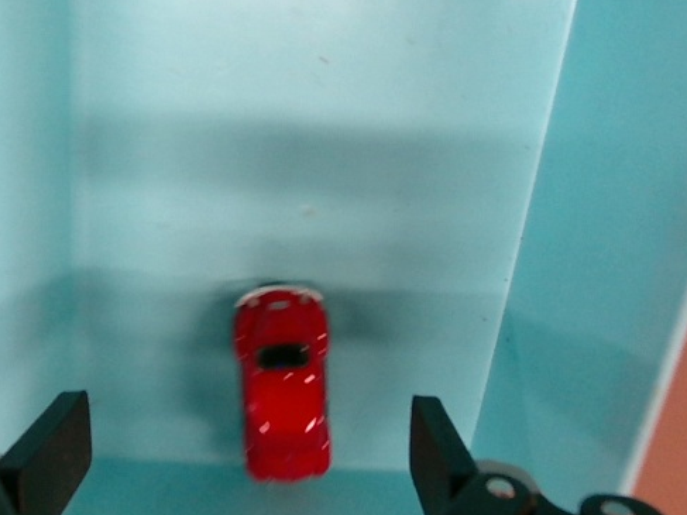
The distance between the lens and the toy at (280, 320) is 0.24m.
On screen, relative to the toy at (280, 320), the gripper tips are lower.
